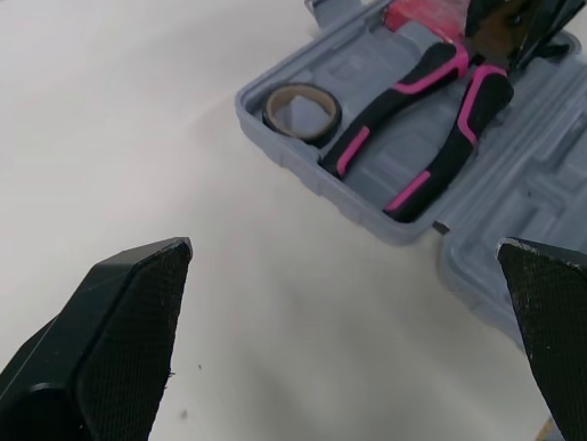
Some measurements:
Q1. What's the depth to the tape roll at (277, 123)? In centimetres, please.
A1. Approx. 23.3 cm

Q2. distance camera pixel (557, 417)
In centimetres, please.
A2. Approx. 7.9 cm

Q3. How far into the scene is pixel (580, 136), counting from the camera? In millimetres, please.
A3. Approx. 239 mm

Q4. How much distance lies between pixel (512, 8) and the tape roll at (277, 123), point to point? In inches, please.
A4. Approx. 5.5 in

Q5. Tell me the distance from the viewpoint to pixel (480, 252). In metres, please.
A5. Approx. 0.202 m

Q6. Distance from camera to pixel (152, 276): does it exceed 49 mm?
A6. Yes

